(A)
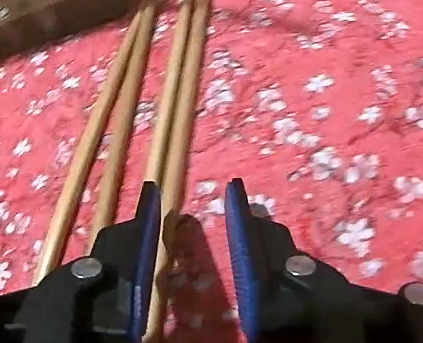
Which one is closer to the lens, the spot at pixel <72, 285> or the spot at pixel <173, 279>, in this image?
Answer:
spot at pixel <72, 285>
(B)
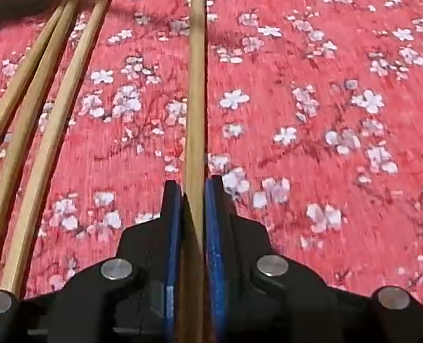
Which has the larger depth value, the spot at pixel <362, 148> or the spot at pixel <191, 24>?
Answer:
spot at pixel <191, 24>
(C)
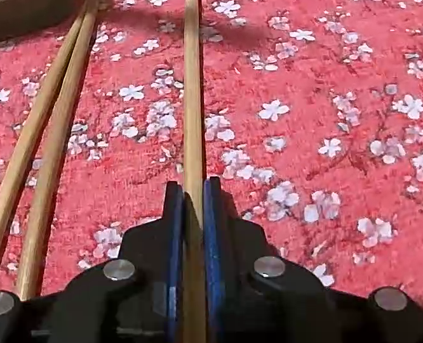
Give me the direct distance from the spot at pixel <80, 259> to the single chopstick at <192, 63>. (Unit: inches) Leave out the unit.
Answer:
3.6
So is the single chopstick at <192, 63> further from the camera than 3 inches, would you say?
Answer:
yes
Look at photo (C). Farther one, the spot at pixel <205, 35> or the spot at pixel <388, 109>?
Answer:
spot at pixel <205, 35>
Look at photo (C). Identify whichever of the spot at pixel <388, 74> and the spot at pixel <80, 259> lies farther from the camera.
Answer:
spot at pixel <388, 74>
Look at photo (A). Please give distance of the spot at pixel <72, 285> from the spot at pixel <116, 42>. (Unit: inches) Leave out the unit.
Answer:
6.3
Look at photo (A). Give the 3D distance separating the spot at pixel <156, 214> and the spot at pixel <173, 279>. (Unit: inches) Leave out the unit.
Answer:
1.5
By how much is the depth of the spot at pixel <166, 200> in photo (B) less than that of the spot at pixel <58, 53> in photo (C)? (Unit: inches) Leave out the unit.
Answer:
2.3
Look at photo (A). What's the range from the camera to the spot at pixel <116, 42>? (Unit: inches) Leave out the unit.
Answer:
8.0
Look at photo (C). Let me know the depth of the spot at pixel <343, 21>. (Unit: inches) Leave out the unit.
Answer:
6.5
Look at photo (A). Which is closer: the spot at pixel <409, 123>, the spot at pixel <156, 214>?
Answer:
spot at pixel <156, 214>
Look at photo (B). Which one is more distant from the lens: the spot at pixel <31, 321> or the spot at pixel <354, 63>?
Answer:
spot at pixel <354, 63>
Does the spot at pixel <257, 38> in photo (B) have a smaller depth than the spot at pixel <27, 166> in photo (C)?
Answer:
no
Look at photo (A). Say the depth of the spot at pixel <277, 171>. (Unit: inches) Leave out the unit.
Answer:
5.7
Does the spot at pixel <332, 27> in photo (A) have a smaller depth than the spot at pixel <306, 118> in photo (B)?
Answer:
no
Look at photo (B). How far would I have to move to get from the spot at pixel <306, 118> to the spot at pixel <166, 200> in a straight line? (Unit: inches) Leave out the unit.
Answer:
2.6
